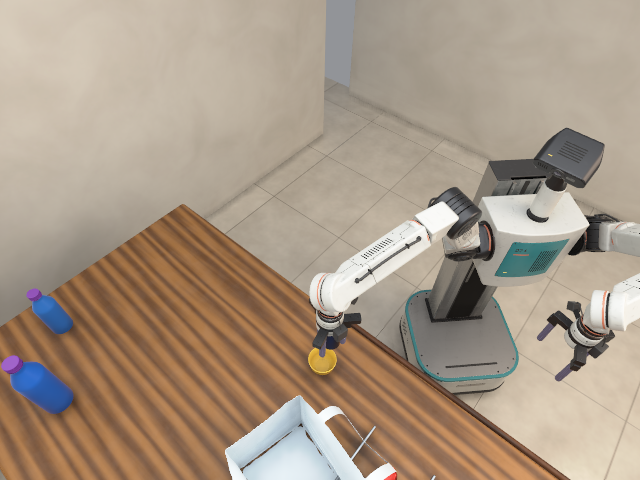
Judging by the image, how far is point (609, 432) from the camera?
2.071 meters

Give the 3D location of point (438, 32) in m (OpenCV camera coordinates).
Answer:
(0.837, -1.465, 3.017)

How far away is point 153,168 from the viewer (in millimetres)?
2353

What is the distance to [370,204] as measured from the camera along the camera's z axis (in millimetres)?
3030

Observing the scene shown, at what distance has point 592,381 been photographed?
7.321ft

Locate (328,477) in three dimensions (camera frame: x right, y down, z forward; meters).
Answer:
(0.024, 0.663, 1.193)

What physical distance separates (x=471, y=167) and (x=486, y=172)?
6.273 feet

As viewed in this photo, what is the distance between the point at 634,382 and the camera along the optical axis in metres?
2.231

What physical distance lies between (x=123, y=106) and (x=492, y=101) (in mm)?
2426

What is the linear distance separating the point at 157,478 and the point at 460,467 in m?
0.851

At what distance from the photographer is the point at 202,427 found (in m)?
1.273

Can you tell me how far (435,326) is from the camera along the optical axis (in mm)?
2134

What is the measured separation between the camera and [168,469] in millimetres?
1201

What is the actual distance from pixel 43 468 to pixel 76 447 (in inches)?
3.57

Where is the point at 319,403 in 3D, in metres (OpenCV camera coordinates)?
(-0.002, 0.506, 1.322)

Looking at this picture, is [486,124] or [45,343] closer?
[45,343]

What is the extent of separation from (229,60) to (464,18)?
5.277ft

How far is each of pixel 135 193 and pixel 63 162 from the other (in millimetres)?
445

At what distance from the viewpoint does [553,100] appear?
9.132ft

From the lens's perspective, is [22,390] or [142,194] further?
[142,194]

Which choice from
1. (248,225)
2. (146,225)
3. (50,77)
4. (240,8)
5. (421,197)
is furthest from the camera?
(421,197)

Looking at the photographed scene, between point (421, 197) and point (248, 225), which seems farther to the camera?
point (421, 197)

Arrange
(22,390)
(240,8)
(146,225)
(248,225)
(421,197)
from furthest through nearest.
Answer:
(421,197) > (248,225) > (146,225) > (240,8) > (22,390)
